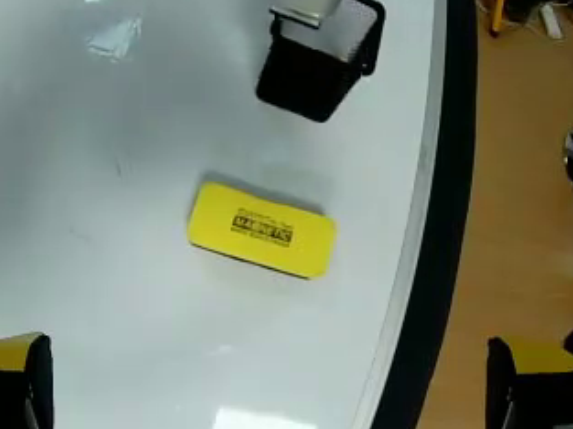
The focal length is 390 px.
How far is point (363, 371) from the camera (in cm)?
28.8
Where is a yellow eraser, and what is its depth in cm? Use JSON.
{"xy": [233, 222], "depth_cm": 28.7}
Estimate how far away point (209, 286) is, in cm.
29.7
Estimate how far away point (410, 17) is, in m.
0.403
